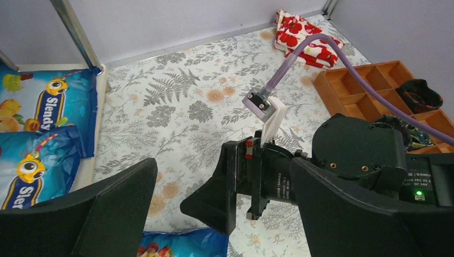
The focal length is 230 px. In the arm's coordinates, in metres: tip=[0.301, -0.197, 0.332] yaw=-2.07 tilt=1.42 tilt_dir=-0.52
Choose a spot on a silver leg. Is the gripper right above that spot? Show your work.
Silver leg: at (71, 26)
Where the gripper would land: (212, 206)
Offset right in the image: about -0.254 m
Offset up in the image: about 0.294 m
Image right, in the arm's axes = (cos(yaw), sin(yaw)) = (cos(-2.07), sin(-2.07)) = (-0.479, -0.878)
Image up, in the arm's axes = (-sin(yaw), cos(yaw)) = (0.878, -0.479)
Move = offset right * image right + offset up * image up = -0.254 * (-0.479, -0.878) + 0.294 * (0.878, -0.479) = (0.380, 0.082) m
Target = tip + move = (0.301, -0.197) + (0.380, 0.082) = (0.681, -0.115) m
Distance to move = sqrt(0.380^2 + 0.082^2) = 0.389 m
Lined up (within 0.02 m)? 0.389 >= 0.02, so no
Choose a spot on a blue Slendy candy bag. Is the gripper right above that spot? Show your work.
Blue Slendy candy bag: at (40, 156)
Where the gripper would land: (212, 206)
Offset right in the image: about -0.255 m
Offset up in the image: about 0.081 m
Image right, in the arm's axes = (cos(yaw), sin(yaw)) = (cos(-2.07), sin(-2.07)) = (-0.479, -0.878)
Image up, in the arm's axes = (-sin(yaw), cos(yaw)) = (0.878, -0.479)
Move = offset right * image right + offset up * image up = -0.255 * (-0.479, -0.878) + 0.081 * (0.878, -0.479) = (0.193, 0.185) m
Target = tip + move = (0.301, -0.197) + (0.193, 0.185) = (0.494, -0.012) m
Distance to move = sqrt(0.193^2 + 0.185^2) = 0.267 m
Lined up (within 0.02 m)? 0.267 >= 0.02, so no
